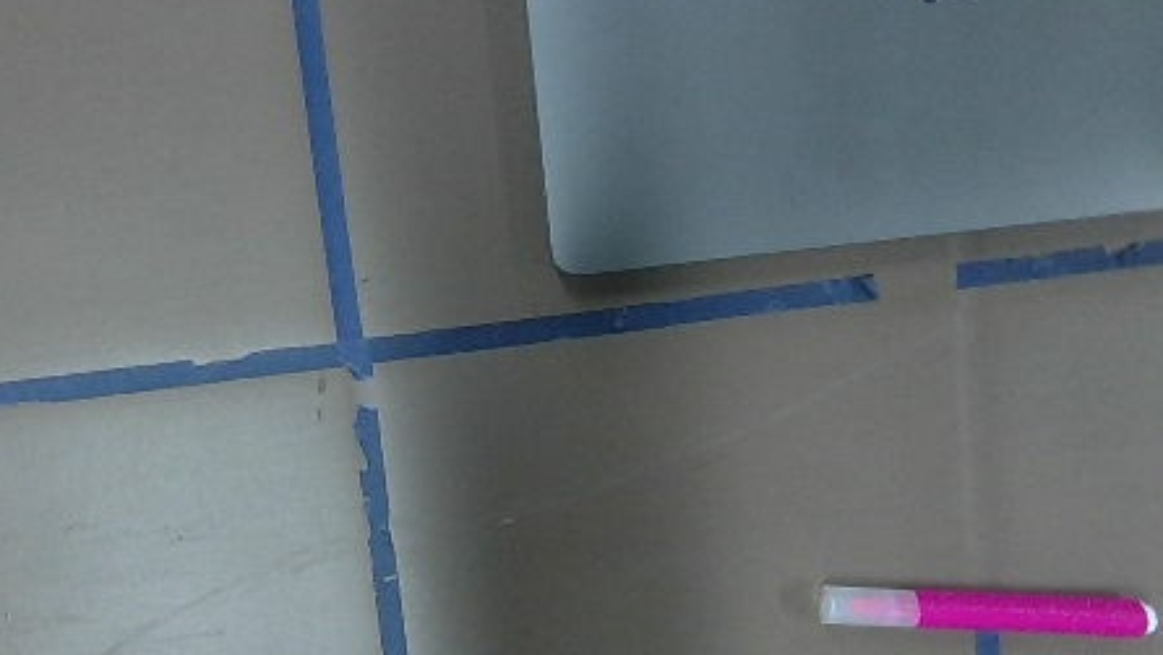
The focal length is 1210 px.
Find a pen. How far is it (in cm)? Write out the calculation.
Location: (986, 614)
Endpoints: (819, 603), (1155, 618)
Size in the image = sqrt((1155 - 819)^2 + (618 - 603)^2) = 336 px
Physical size ≈ 13.4 cm
Distance from the camera = focal length * physical size / size in the image = 1210 * 13.4 / 336 = 48.3 cm
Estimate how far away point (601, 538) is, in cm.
48.3
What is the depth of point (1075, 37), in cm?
45.1
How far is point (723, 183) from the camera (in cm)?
45.5
